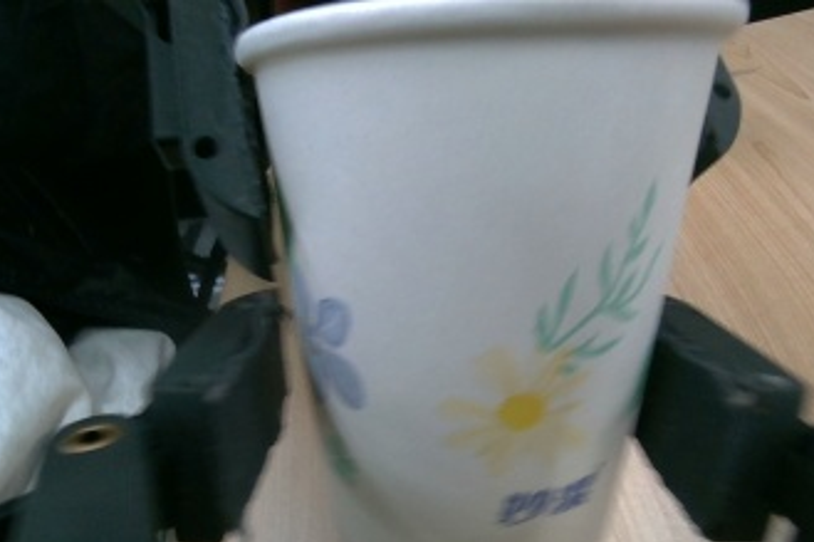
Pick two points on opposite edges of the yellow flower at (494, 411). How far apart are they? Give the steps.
Real size ≈ 1.7 cm
Edges: (441, 409), (567, 414)
Size in pixels = √((567 − 441)² + (414 − 409)²) = 126 px
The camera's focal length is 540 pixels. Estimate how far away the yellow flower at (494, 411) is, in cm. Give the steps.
Depth = focal length × real size ÷ size in pixels = 540 × 1.7 ÷ 126 = 7.3 cm
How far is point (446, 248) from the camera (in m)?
0.063
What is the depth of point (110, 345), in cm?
31.1
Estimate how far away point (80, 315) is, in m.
0.325
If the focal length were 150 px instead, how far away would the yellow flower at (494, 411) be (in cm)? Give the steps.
Depth = focal length × real size ÷ size in pixels = 150 × 1.7 ÷ 126 = 2.0 cm
